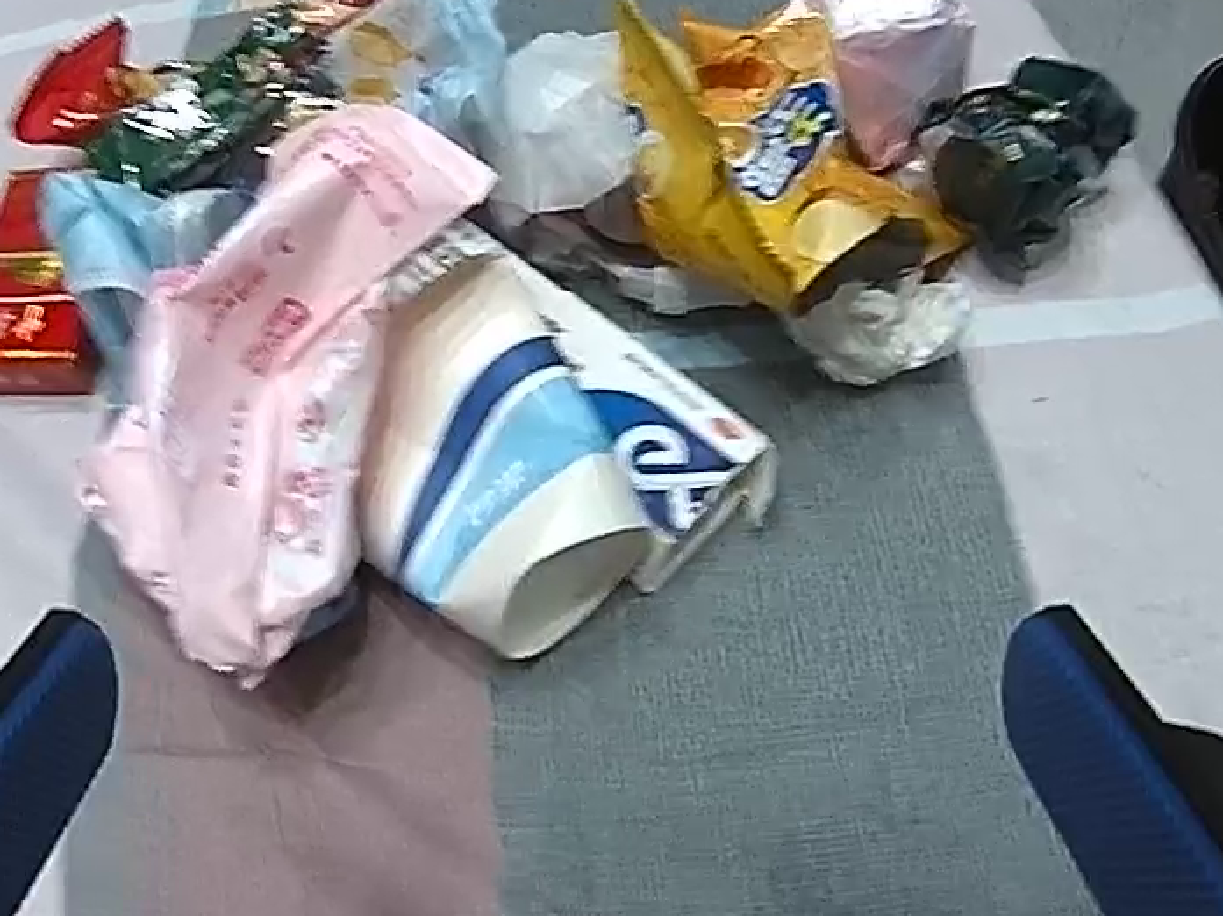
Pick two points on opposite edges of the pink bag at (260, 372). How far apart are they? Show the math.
Actual size: about 5.8 cm
Edge pixels: (139, 328), (368, 411)
Size in pixels = sqrt((368 - 139)^2 + (411 - 328)^2) = 244 px
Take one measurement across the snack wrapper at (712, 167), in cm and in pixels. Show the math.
Actual size: about 6.4 cm
Edge pixels: (641, 214), (833, 88)
Size in pixels = sqrt((833 - 641)^2 + (214 - 88)^2) = 230 px
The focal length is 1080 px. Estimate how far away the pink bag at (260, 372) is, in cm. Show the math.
Depth = focal length * actual size / size in pixels = 1080 * 5.8 / 244 = 25.7 cm
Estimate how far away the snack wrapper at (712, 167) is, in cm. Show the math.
Depth = focal length * actual size / size in pixels = 1080 * 6.4 / 230 = 30.1 cm
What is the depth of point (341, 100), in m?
0.363
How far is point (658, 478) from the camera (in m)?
0.286
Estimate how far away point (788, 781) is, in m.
0.254
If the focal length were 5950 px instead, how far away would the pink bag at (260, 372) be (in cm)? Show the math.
Depth = focal length * actual size / size in pixels = 5950 * 5.8 / 244 = 141.4 cm
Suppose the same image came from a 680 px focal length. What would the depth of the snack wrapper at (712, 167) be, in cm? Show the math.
Depth = focal length * actual size / size in pixels = 680 * 6.4 / 230 = 18.9 cm
